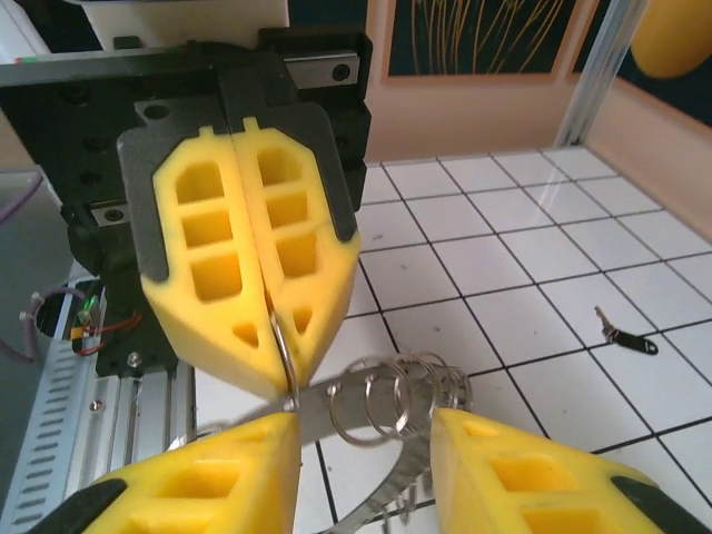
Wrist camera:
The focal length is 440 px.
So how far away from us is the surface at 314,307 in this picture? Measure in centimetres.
about 10.0 centimetres
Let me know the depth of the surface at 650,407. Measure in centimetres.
about 41.8 centimetres
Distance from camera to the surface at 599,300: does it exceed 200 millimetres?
yes
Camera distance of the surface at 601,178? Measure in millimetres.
about 735 millimetres
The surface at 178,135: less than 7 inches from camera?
yes
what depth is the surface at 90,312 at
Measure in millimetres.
about 441 millimetres
